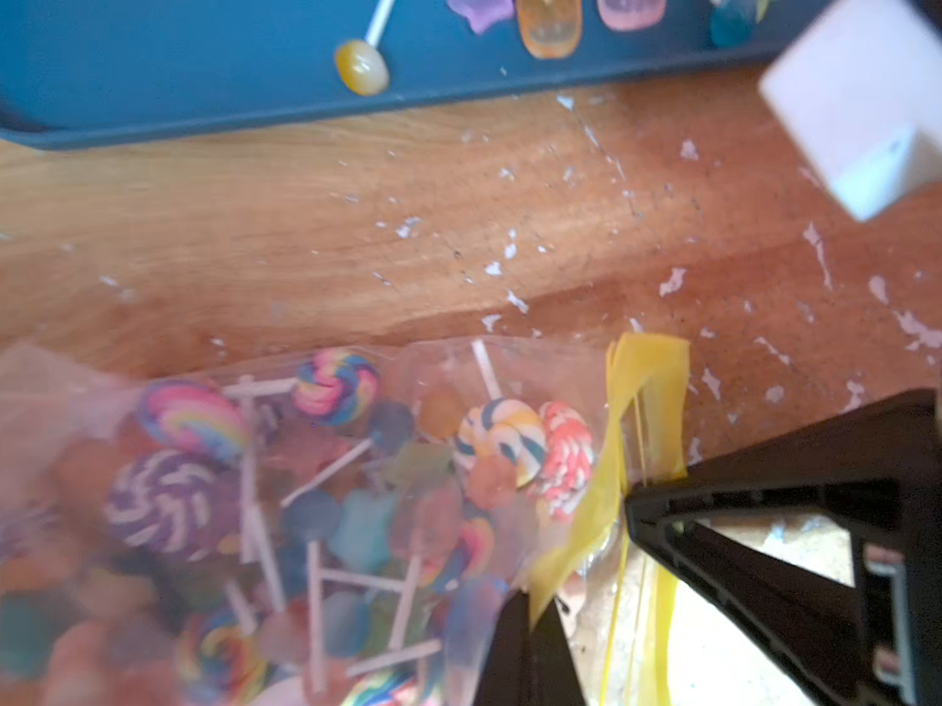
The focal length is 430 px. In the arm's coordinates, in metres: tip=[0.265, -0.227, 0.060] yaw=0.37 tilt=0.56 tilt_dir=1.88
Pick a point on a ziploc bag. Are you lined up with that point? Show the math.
Ziploc bag: pixel (220, 562)
Spot straight below the gripper: (517, 545)
Offset right in the picture ≈ -0.082 m
Offset up in the picture ≈ 0.003 m
Picture right, in the arm's axes = (cos(yaw), sin(yaw)) = (cos(0.37), sin(0.37)) = (0.932, 0.362)
Picture up, in the arm's axes = (-sin(yaw), cos(yaw)) = (-0.362, 0.932)
Move = offset right × picture right + offset up × picture up = -0.082 × (0.932, 0.362) + 0.003 × (-0.362, 0.932) = (-0.078, -0.027) m
Target = tip + move = (0.265, -0.227) + (-0.078, -0.027) = (0.187, -0.254) m
Length of the move = √((-0.078)² + (-0.027)²) = 0.083 m
Lined up (within 0.02 m)? 0.083 ≥ 0.02, so no
